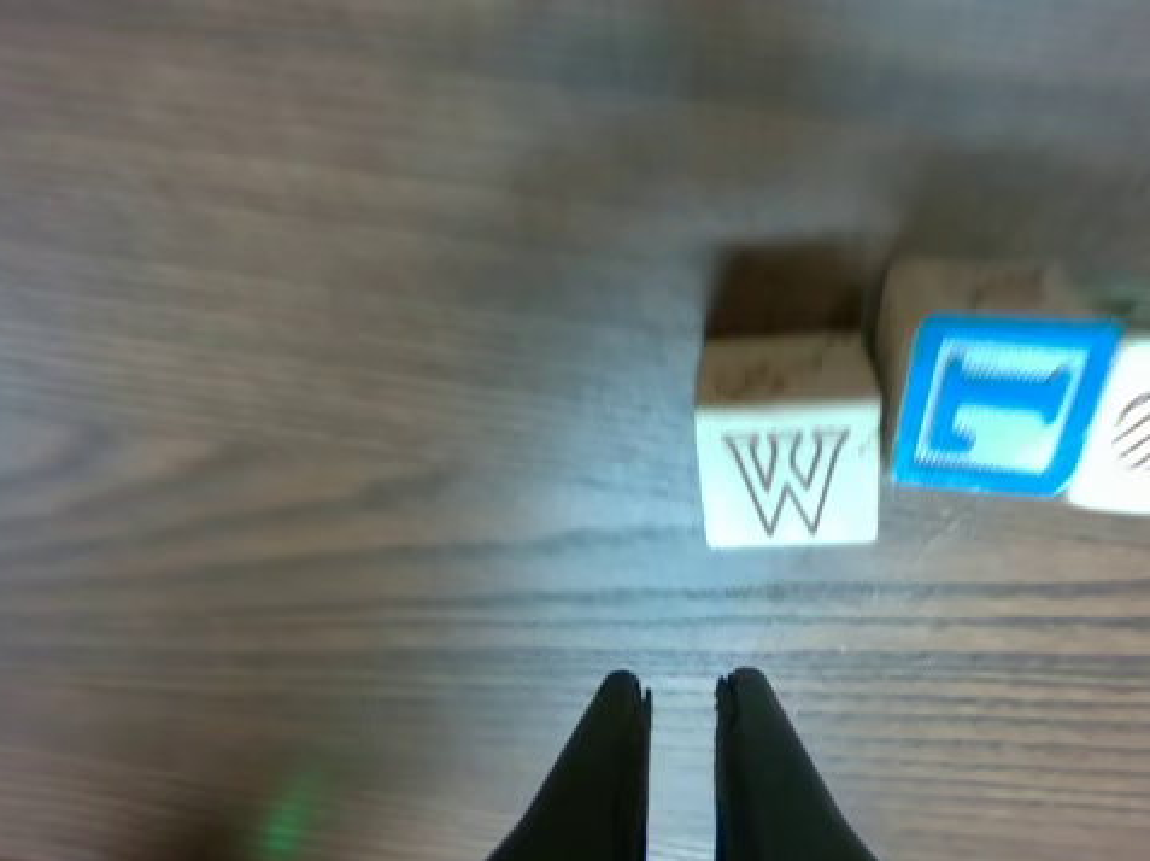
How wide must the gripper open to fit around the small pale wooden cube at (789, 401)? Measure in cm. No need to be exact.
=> 3
